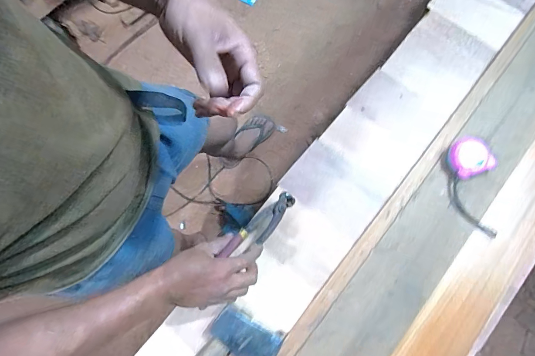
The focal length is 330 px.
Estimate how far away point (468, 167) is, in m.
0.576
